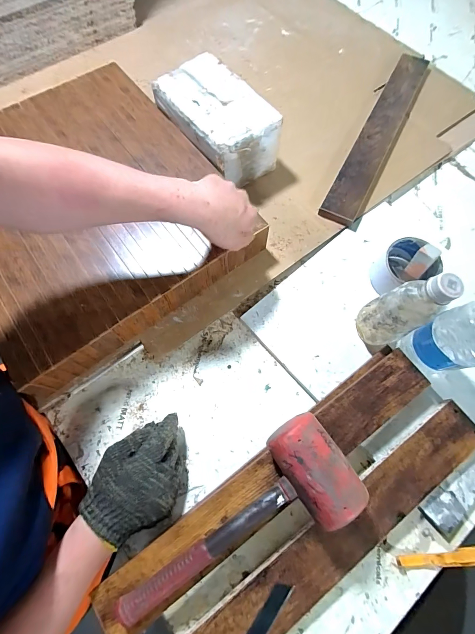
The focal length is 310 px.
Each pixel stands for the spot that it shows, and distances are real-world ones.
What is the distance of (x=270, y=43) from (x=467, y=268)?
0.645 m

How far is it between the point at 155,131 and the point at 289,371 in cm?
44.8

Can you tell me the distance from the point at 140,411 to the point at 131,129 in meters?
0.452

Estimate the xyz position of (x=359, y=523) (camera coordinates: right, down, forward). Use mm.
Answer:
(145, 245, 371)

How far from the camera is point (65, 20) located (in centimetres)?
62.4

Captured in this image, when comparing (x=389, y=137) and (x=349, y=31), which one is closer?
(x=389, y=137)

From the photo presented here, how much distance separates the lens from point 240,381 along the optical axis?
453 millimetres

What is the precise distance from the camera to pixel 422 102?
2.033ft

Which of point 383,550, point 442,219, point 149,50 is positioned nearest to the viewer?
point 383,550

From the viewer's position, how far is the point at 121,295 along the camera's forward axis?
414 mm

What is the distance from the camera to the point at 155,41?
697 millimetres

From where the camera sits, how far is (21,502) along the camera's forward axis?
0.290 meters

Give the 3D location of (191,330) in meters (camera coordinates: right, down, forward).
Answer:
(-0.068, 0.020, 0.463)

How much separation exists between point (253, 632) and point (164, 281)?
1.353 feet

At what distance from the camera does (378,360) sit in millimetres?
423

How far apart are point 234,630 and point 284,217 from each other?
1.809ft

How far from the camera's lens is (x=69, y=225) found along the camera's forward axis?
0.322 m

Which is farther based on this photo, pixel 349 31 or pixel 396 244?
pixel 349 31

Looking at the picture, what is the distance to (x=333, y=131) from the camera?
1.980 feet

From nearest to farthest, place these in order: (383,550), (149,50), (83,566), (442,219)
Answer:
(83,566) < (383,550) < (442,219) < (149,50)

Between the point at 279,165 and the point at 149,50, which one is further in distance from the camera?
the point at 149,50

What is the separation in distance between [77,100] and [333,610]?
82.4 cm

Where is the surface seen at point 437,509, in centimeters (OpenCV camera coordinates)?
(24.5, 23.6, 38.4)
